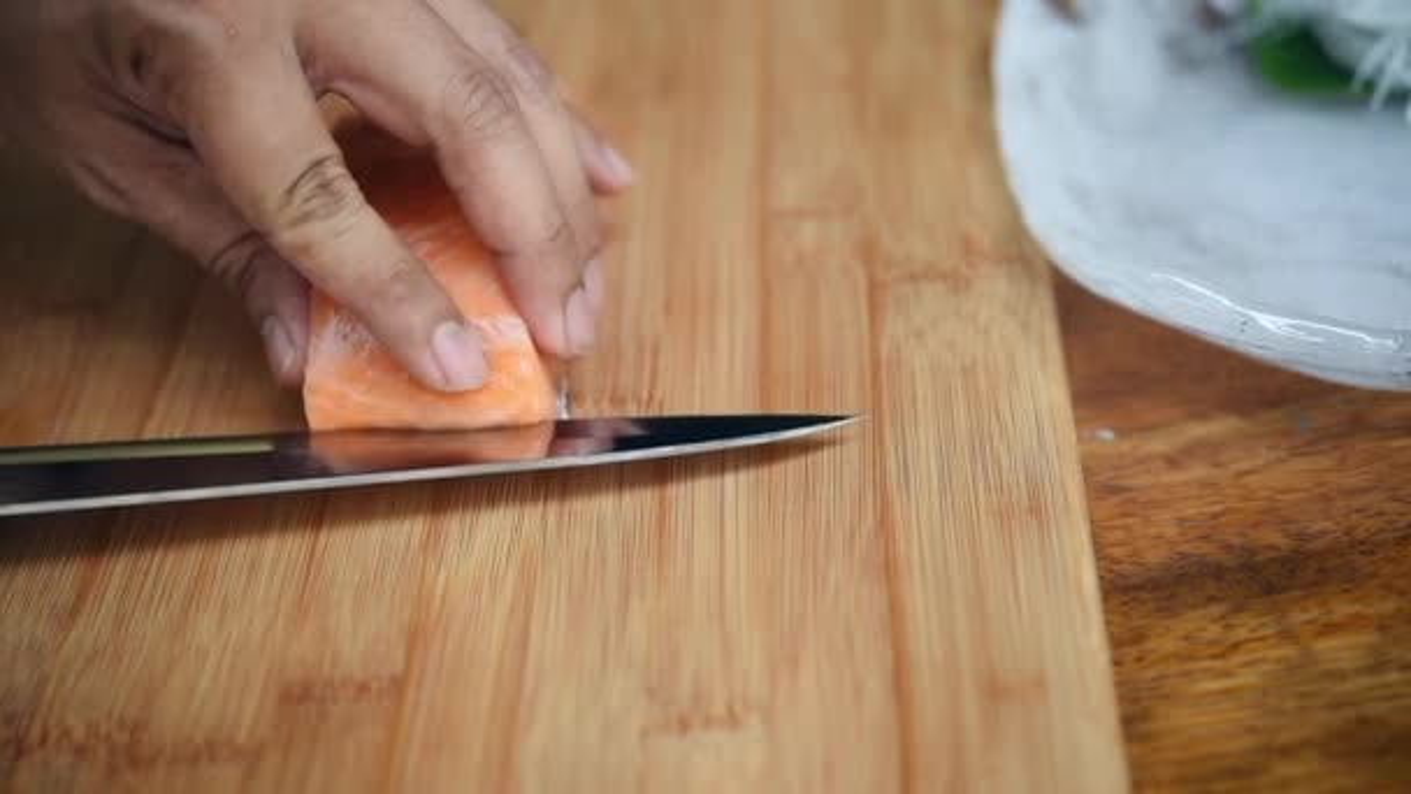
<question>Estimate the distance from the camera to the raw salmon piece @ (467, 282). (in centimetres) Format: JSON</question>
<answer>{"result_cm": 38.2}</answer>
